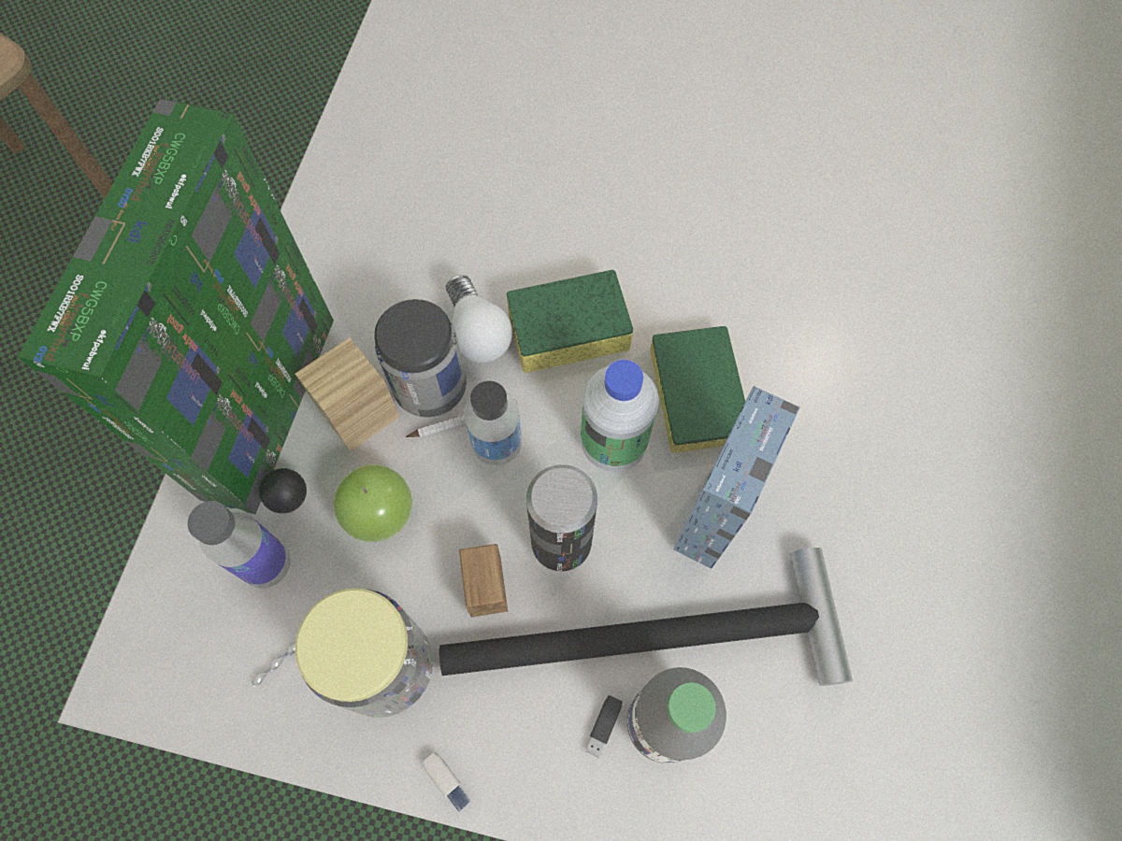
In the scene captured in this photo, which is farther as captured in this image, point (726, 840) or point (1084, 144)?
point (1084, 144)

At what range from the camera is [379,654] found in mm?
602

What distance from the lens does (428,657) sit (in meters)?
0.696

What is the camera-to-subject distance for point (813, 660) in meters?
0.719

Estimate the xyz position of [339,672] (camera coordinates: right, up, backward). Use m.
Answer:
(-0.152, -0.173, -0.598)

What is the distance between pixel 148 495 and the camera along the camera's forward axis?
4.959 ft

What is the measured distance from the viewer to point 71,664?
1.402 metres

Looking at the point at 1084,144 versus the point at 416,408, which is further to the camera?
the point at 1084,144

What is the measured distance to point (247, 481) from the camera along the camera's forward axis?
29.18 inches

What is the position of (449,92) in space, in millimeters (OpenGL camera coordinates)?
(-123, 363, -961)

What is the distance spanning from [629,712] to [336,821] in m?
0.832

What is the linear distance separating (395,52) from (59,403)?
3.320ft

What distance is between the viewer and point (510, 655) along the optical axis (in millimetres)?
704

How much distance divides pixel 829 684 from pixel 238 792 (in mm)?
1007

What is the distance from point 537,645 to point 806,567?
0.770ft

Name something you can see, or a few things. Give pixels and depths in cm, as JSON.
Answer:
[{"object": "plug", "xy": [445, 780], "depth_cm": 67.9}]

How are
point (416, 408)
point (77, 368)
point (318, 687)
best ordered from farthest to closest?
point (416, 408)
point (318, 687)
point (77, 368)

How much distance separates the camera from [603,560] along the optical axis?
760 millimetres
